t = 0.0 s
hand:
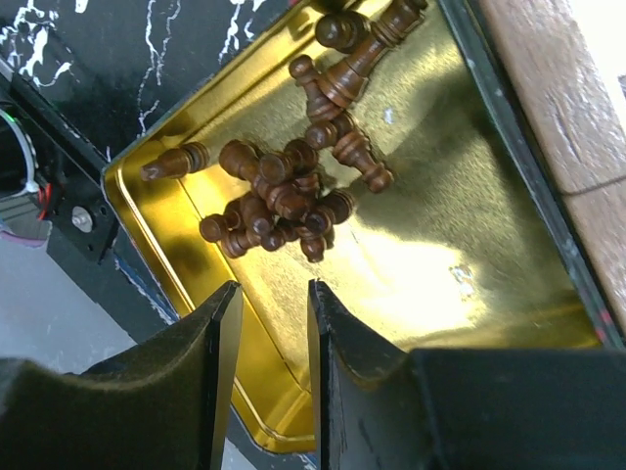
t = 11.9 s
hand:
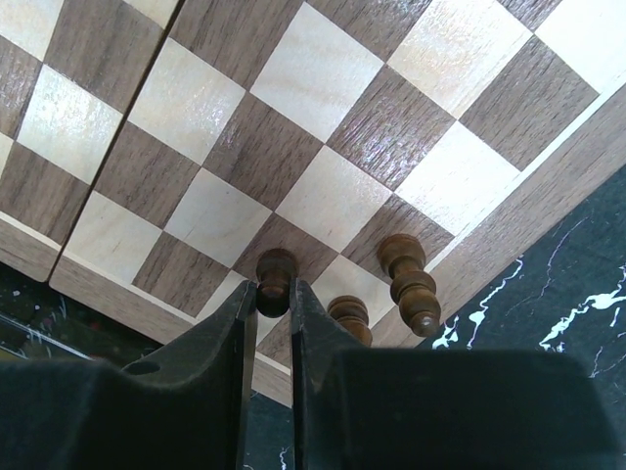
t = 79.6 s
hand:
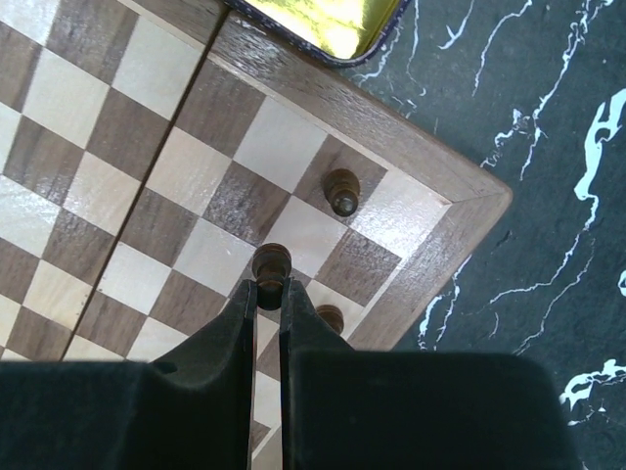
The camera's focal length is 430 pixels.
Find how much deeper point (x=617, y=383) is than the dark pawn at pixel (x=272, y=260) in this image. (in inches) 4.2 in
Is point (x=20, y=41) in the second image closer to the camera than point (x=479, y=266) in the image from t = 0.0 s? yes
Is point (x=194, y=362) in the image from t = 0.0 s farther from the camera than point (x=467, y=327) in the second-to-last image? no
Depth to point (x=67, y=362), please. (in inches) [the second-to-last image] 1.3 in
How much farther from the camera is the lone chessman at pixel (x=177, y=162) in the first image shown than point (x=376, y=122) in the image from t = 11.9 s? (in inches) 2.9 in
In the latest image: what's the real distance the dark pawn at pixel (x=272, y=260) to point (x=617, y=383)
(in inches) 9.2 in
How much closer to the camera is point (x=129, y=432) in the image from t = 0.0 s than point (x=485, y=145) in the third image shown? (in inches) 6.0 in
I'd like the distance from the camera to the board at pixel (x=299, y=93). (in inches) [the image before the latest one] 5.2 in
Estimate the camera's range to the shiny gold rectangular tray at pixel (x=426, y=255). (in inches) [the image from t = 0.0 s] 7.7 in
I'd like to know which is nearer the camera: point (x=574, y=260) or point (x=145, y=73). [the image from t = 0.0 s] point (x=574, y=260)
